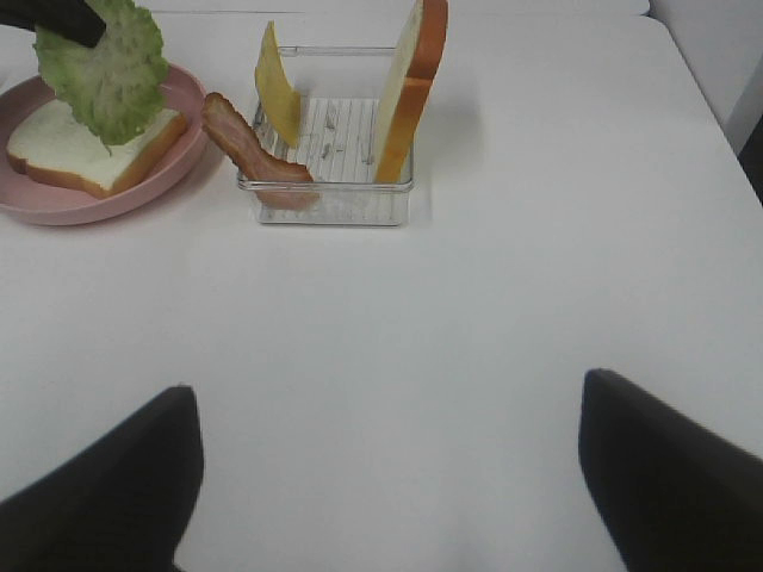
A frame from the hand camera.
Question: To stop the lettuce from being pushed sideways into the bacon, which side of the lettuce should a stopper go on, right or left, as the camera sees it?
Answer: Right

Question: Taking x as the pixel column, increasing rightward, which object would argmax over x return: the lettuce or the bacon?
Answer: The bacon

